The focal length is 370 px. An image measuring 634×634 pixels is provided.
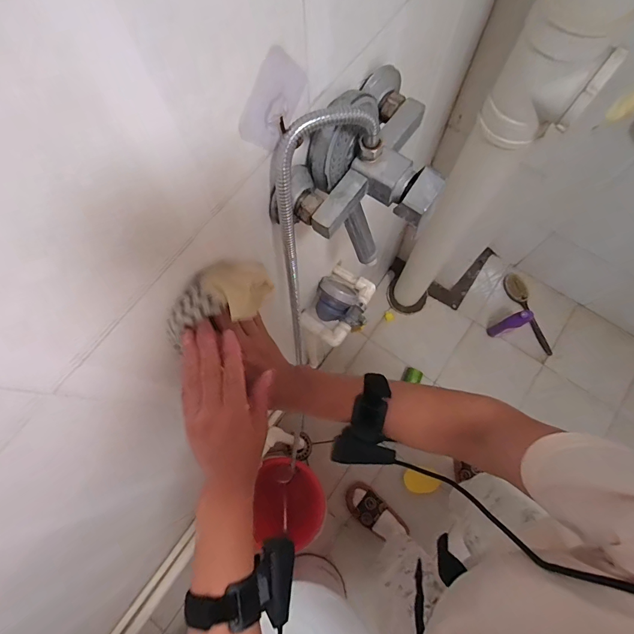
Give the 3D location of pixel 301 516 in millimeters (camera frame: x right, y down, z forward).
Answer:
(-55, 694, 1292)

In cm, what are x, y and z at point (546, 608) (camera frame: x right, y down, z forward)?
(14.7, 18.6, 23.7)

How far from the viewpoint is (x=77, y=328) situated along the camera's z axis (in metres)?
0.252

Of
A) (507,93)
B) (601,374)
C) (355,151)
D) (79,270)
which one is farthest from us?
(601,374)

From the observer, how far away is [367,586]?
1.220m

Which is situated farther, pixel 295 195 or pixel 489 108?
pixel 489 108

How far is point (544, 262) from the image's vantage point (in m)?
1.508

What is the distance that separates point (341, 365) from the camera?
144.4cm

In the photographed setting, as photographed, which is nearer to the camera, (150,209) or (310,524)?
(150,209)

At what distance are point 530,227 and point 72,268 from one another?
1560 millimetres

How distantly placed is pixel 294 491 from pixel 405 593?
0.624m

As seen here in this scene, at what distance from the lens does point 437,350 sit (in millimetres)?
1484

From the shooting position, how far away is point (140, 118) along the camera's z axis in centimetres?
19.3

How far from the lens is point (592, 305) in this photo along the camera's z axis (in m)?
1.571

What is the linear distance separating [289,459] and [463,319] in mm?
901

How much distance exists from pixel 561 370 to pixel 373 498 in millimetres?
912

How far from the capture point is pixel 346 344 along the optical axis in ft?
4.764

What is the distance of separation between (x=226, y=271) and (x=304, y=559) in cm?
126.6

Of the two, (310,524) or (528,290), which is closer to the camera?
(310,524)

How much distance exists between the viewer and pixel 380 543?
124.5 centimetres

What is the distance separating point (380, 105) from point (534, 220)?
124.2 cm

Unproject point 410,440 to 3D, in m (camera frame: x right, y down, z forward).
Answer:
(0.106, 0.140, 0.423)

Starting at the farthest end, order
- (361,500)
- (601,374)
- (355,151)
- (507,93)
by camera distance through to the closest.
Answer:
(601,374) → (361,500) → (507,93) → (355,151)
